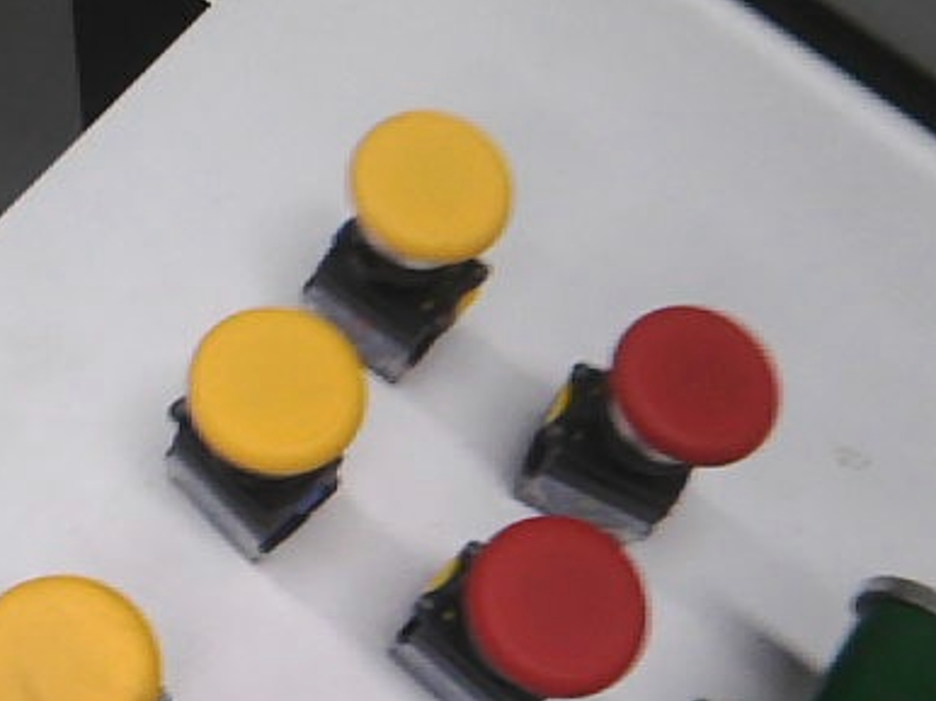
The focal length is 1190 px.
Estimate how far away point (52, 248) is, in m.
0.331
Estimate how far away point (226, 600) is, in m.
0.312
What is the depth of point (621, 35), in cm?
37.9
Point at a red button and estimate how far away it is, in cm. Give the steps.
Position in the image: (554, 590)
Endpoints: (555, 517), (555, 697)
Apparent size = 697 - 517 = 180 px
Physical size ≈ 3.7 cm
Distance = focal length · physical size / apparent size = 1190 · 3.7 / 180 = 24.5 cm
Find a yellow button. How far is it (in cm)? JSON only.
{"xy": [64, 668], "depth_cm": 22.9}
